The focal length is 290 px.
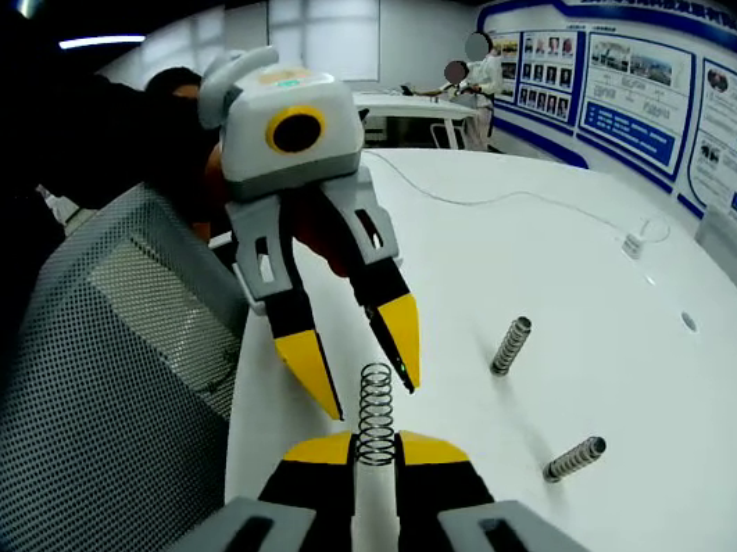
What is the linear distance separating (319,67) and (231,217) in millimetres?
4655

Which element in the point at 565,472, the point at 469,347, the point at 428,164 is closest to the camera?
the point at 565,472

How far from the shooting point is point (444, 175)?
56.6 centimetres

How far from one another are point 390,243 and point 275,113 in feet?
0.295

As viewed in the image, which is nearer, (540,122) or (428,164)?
(428,164)

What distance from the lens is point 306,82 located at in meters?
0.108

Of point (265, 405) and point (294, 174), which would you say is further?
point (265, 405)

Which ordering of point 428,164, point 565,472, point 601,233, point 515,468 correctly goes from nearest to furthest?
point 565,472, point 515,468, point 601,233, point 428,164

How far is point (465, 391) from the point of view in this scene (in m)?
0.203

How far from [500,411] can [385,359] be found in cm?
10.1

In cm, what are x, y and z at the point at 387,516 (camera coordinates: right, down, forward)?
(1.1, 14.5, 13.3)

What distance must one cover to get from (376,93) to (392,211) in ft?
11.406

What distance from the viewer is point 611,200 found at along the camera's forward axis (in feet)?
1.862

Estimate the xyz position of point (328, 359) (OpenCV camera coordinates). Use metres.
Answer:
(-0.033, 0.068, 0.230)

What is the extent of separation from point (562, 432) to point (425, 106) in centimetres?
221.0

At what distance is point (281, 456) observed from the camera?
164 millimetres

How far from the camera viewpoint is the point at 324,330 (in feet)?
0.833

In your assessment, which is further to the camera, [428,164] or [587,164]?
[587,164]

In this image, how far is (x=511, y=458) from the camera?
0.157 metres

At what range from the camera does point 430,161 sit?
64.1 cm

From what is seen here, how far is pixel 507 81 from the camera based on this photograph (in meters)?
2.946

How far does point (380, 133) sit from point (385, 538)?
3.984 m

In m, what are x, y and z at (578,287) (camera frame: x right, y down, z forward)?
(0.258, 0.010, 0.295)
